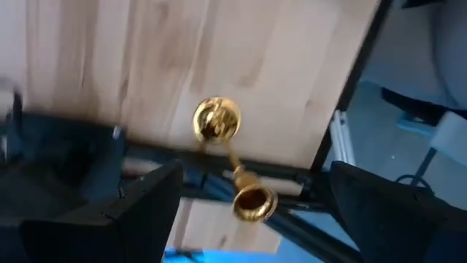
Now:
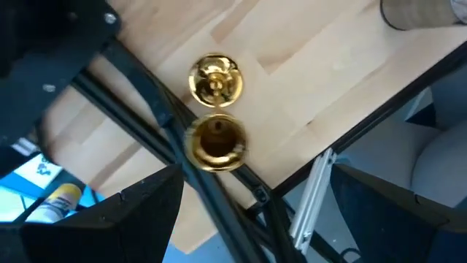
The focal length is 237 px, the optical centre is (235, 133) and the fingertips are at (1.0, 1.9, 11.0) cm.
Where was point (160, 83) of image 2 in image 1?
[179, 152]
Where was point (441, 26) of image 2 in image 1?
out of view
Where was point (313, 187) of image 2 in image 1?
[340, 146]
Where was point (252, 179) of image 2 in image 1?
[289, 173]
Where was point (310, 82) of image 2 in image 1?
[288, 73]
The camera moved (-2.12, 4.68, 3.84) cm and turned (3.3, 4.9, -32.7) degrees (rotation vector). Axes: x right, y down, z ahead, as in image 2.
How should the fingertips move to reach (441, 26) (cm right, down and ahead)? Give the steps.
Same point in image 1: out of view, so can't triangulate
Estimated depth ≈ 23.4 cm
Right of the camera ≈ 20.7 cm
Down from the camera ≈ -10.7 cm
Offset = (right, down, depth) − fingertips = (20.7, -10.7, 23.4) − (1.0, 1.9, 11.0) = (19.7, -12.6, 12.4) cm
Between the fingers? no
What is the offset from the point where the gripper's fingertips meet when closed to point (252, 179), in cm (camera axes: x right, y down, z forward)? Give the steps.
Same point in image 1: (289, 173)
Lens distortion: small
Corrected for the turn = (289, 173) rotated by (-3.3, -4.9, 32.7) degrees = (236, 203)
Disparity in y = 203 − 179 = 24 px
Pixels from centre = 203 − 133 = 70 px
Depth = (focal length × move down − pixels from centre × move ahead) / disparity = (237 × 4.68 − 70 × 3.84) / 24 = (1109.16 − 268.8) / 24 = 840.36 / 24 = 35.0 cm
Right of the camera = (x − centre x) × depth / focal length = (252 − 235) × 35.0 / 237 = 2.5 cm
Down from the camera = (y − centre y) × depth / focal length = (179 − 133) × 35.0 / 237 = 6.8 cm
Offset = (right, down, depth) − fingertips = (2.5, 6.8, 35.0) − (1.0, 1.9, 11.0) = (1.5, 4.9, 24.0) cm
Between the fingers? no
